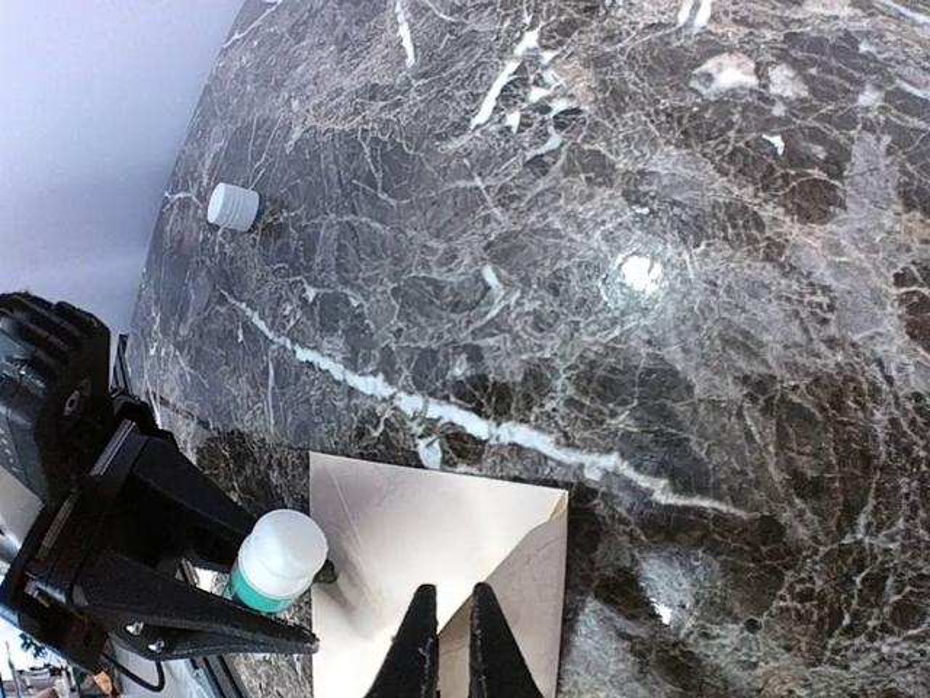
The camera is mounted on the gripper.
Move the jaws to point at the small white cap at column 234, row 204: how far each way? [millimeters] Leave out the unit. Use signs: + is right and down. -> -118, -53
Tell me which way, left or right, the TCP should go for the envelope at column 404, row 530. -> left
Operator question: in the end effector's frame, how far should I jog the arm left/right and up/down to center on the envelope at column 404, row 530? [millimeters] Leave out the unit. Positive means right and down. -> -15, 26
